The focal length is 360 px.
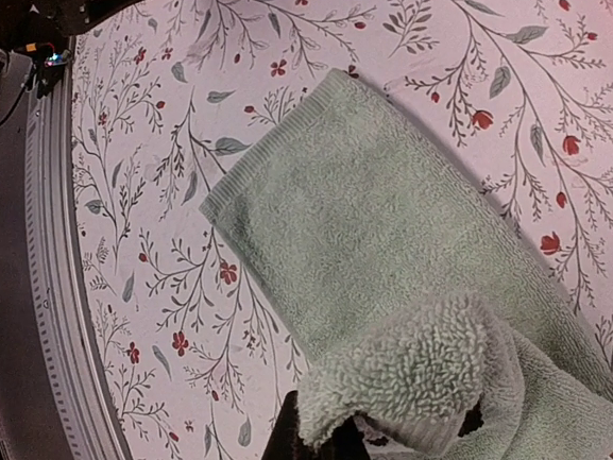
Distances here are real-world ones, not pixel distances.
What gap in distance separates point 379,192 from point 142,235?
0.648 ft

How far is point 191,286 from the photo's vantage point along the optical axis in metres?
0.26

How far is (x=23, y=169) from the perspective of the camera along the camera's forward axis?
415 millimetres

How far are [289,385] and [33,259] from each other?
380mm

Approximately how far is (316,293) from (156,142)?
0.19 metres

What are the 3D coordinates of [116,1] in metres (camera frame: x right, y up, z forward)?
(-0.134, 0.159, 0.194)

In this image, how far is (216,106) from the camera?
0.26m

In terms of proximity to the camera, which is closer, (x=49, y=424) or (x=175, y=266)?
(x=175, y=266)

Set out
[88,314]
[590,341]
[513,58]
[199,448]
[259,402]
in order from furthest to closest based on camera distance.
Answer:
[88,314] → [199,448] → [259,402] → [513,58] → [590,341]

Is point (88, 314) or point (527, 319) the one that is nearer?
point (527, 319)

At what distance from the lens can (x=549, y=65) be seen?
0.16m

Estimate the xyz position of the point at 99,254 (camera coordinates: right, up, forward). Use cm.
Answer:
(-19.8, -2.4, 30.8)

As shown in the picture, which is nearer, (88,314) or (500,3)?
(500,3)

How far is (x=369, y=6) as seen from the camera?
212 millimetres

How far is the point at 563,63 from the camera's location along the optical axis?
15.8cm

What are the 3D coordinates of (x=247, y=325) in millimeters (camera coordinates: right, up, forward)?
(-39, -63, 232)

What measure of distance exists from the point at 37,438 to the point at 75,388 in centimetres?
20.3

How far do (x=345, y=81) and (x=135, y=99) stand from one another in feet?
0.71

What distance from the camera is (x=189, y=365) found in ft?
0.82

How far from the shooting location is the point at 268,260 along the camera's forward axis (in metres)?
0.22

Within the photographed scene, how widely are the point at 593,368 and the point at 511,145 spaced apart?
127 mm

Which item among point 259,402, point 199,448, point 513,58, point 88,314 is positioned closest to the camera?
point 513,58

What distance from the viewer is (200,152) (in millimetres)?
261
